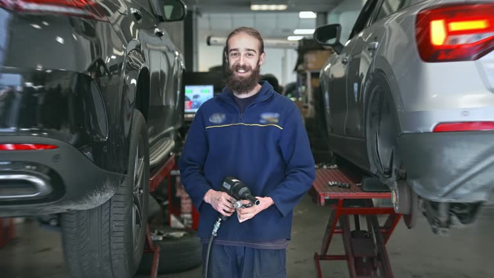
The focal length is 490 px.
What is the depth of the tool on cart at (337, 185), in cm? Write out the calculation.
Opposite edges: (327, 183), (350, 186)
Real size ≈ 13.4 cm
Apparent size = √((350 − 327)² + (186 − 183)²) = 23 px
Distance = focal length × real size / apparent size = 490 × 13.4 / 23 = 285.5 cm
